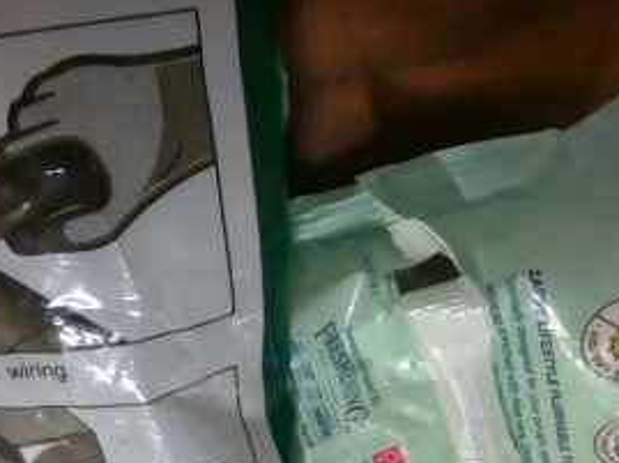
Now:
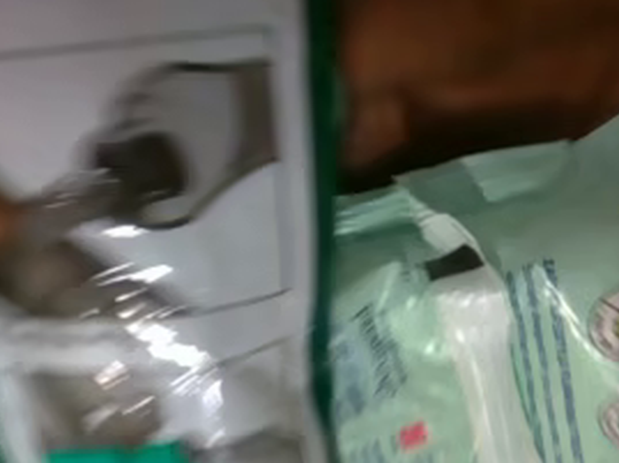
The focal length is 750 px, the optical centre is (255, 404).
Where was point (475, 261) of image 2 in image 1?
[451, 271]
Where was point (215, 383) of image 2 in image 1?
[161, 414]
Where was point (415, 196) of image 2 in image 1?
[381, 199]
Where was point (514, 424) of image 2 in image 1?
[499, 447]
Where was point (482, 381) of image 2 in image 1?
[463, 401]
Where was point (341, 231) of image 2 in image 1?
[301, 237]
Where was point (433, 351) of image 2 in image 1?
[408, 368]
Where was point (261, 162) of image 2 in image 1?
[195, 167]
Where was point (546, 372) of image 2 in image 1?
[534, 390]
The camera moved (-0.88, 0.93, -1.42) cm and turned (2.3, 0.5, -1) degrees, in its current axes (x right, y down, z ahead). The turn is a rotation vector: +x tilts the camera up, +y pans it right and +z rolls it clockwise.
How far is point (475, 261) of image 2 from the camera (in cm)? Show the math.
Same point in image 1: (451, 271)
Lens distortion: small
Corrected for the turn = (451, 271) rotated by (-2.3, -0.5, 1) degrees = (445, 305)
Disparity in y = 305 − 261 = 44 px
Pixels from centre = 305 − 404 = -99 px
Depth = (focal length × move down − pixels from centre × move ahead) / disparity = (750 × 0.93 − (-99) × (-1.42)) / 44 = (697.5 − 140.58) / 44 = 556.92 / 44 = 12.7 cm
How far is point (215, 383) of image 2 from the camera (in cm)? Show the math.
Same point in image 1: (161, 414)
Lens distortion: small
Corrected for the turn = (161, 414) rotated by (-2.3, -0.5, 1) degrees = (154, 442)
Disparity in x = 154 − 215 = -61 px
Pixels from centre = 154 − 255 = -101 px
Depth = (focal length × move right − pixels from centre × move ahead) / disparity = (750 × (-0.88) − (-101) × (-1.42)) / (-61) = (-660 − 143.42) / (-61) = -803.42 / (-61) = 13.2 cm
